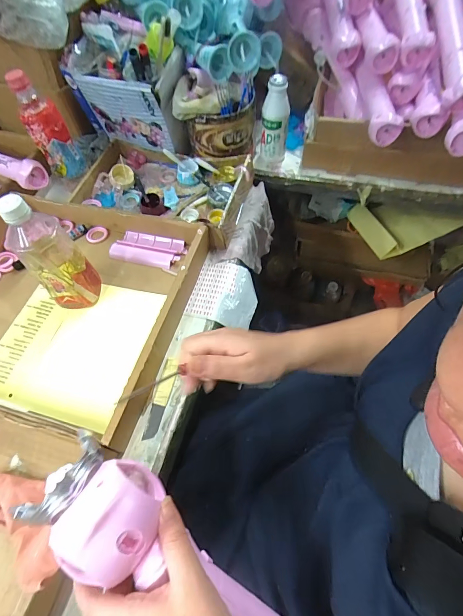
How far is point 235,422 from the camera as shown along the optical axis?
0.507 metres

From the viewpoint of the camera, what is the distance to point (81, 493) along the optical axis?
25.5 centimetres

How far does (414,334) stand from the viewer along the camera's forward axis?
26.3 centimetres

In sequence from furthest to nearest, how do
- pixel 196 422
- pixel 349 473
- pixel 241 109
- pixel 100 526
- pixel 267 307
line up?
1. pixel 267 307
2. pixel 241 109
3. pixel 196 422
4. pixel 349 473
5. pixel 100 526

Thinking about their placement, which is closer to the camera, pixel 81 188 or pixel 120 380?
pixel 120 380

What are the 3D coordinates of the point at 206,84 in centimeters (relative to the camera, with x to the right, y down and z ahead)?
(-4.1, -37.4, 55.1)

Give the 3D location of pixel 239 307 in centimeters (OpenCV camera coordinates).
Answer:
(1.3, -0.1, 53.0)

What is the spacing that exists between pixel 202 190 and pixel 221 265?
0.594 feet

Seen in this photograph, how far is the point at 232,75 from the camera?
1.835ft

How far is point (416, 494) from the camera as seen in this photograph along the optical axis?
0.223 m

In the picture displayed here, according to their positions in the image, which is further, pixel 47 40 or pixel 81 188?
pixel 81 188

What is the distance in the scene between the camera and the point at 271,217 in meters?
0.710

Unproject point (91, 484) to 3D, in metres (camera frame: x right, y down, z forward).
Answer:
(-0.108, 0.138, 0.256)

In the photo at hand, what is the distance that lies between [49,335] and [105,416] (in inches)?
6.16

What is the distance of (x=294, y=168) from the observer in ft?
2.209

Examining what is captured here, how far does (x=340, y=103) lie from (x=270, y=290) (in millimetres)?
520

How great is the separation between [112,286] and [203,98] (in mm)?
355

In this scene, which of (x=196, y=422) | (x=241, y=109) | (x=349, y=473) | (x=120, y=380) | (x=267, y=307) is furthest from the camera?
(x=267, y=307)

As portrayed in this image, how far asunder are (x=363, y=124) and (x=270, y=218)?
23.6 cm

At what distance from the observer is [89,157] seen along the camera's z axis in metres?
0.650

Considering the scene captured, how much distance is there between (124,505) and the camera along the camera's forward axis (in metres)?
0.248

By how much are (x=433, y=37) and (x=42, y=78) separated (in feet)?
2.118

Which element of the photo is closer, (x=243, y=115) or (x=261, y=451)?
(x=261, y=451)
